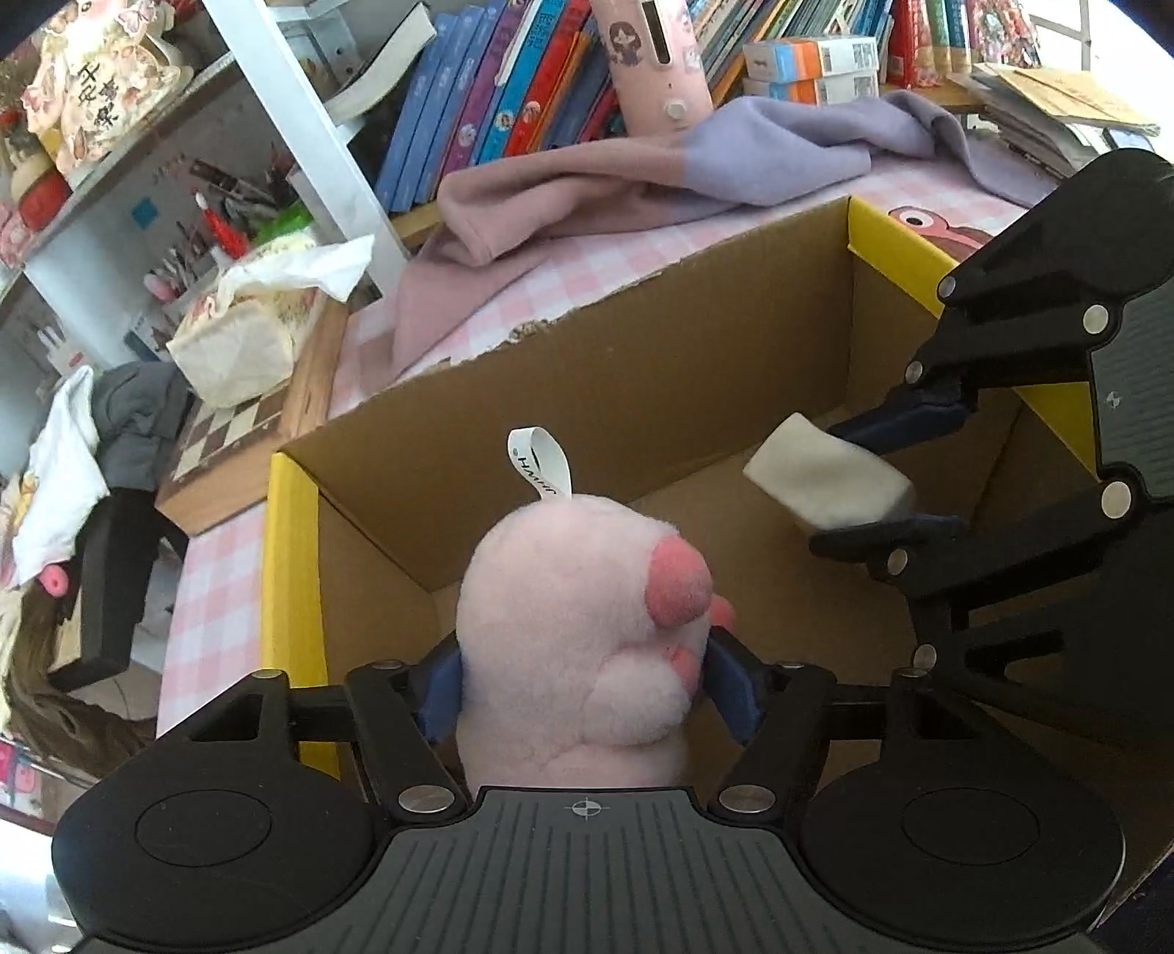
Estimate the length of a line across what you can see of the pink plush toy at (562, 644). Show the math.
True size ≈ 5.8 cm
Opposite edges: (458, 644), (705, 644)
Size in the image = 705 - 458 = 247 px
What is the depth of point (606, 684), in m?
0.112
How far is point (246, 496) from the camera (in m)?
0.344
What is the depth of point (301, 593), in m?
0.154
